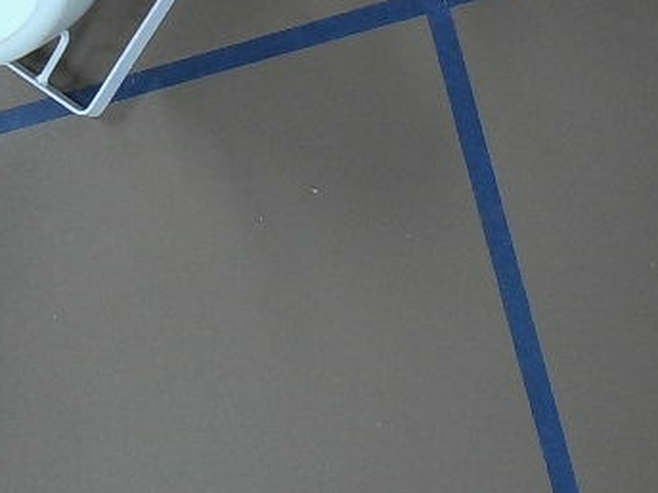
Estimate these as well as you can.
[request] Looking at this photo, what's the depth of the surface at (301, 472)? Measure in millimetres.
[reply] About 379 mm.
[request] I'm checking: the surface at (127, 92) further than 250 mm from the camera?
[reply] Yes.
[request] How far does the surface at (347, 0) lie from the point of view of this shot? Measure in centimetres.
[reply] About 36.0 cm.
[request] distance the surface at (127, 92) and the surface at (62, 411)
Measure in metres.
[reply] About 0.141 m.
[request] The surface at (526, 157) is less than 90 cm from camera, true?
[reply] Yes.
